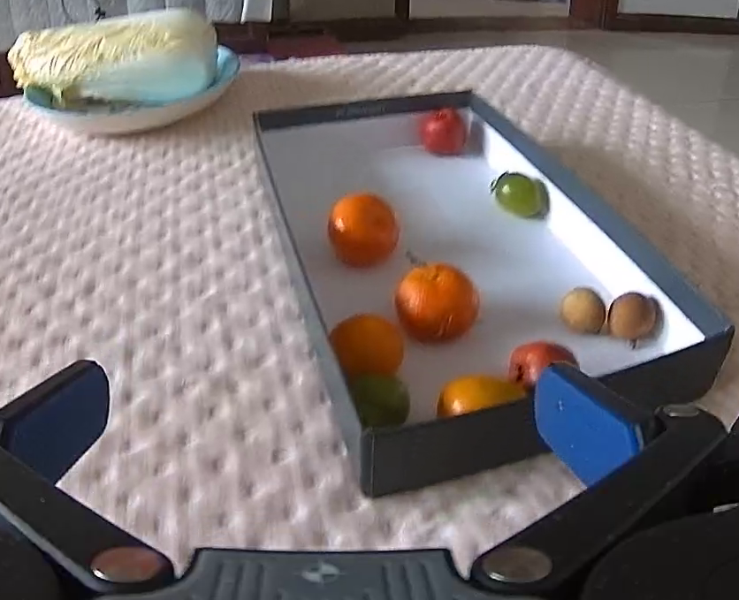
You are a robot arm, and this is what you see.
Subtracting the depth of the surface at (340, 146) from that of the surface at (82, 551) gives -0.41 m.
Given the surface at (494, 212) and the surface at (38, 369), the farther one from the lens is the surface at (494, 212).
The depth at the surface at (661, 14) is 2.59 m.
